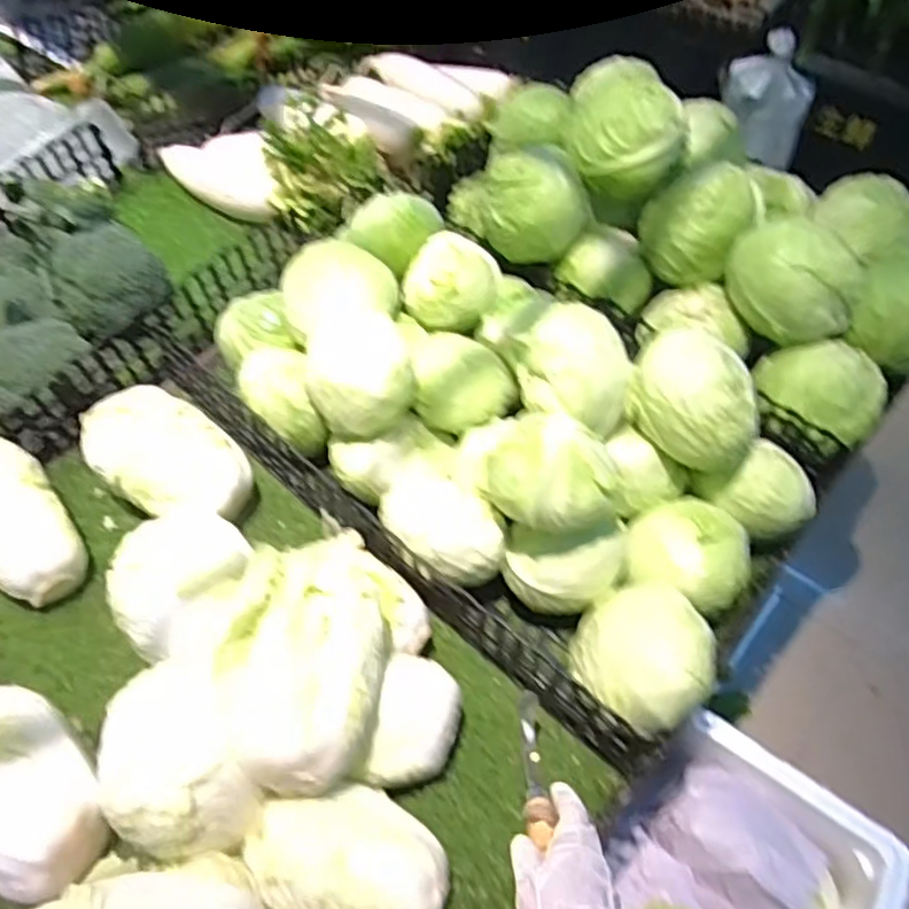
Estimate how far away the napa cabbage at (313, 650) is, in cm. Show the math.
Opposite edges: (310, 544), (308, 796)
Physical span ≈ 20.9 cm
Span in pixels = √((310 - 308)² + (796 - 544)²) = 252 px
Focal length ≈ 730 px
Distance from the camera = focal length × physical span / span in pixels = 730 × 20.9 / 252 = 60.5 cm
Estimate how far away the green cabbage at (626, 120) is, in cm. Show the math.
Opposite edges: (626, 56), (626, 201)
Physical span ≈ 18.2 cm
Span in pixels = 201 - 56 = 145 px
Distance from the camera = focal length × physical span / span in pixels = 730 × 18.2 / 145 = 91.6 cm
